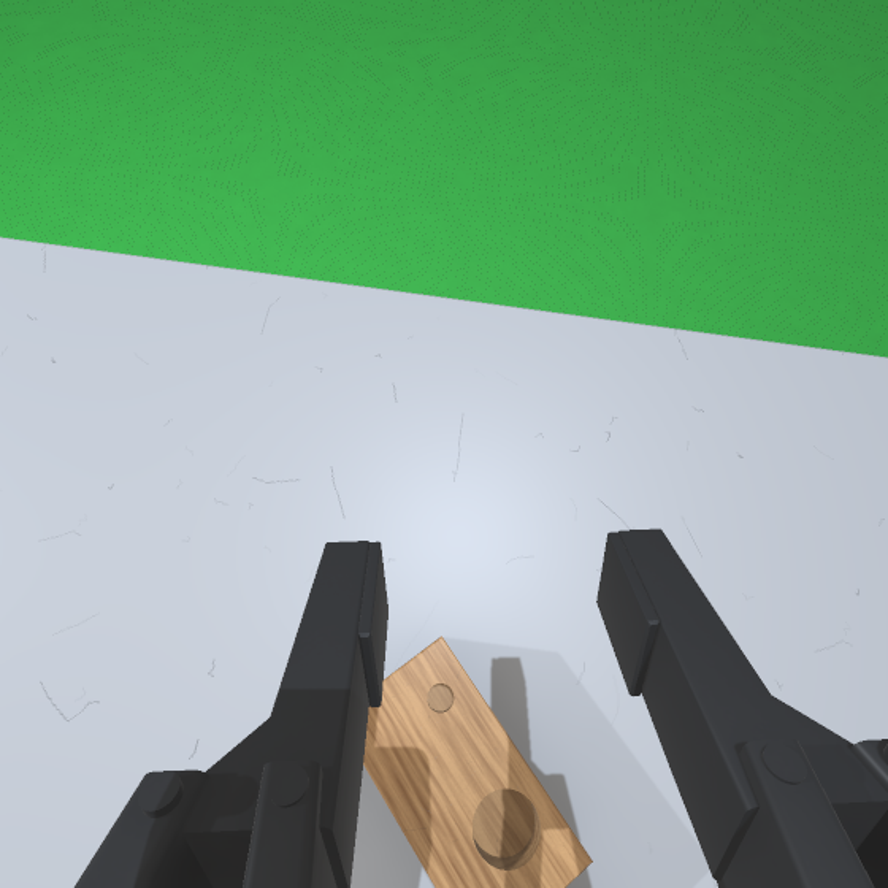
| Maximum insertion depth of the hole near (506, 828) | 1 cm |
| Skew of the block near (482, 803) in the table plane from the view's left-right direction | 54° |
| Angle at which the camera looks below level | 70° |
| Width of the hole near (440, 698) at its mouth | 1 cm |
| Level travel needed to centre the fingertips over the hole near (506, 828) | 7 cm |
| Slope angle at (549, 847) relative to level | 0° |
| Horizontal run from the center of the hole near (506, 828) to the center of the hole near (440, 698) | 5 cm |
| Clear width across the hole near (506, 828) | 2 cm |
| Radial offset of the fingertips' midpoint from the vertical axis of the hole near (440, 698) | 3 cm |
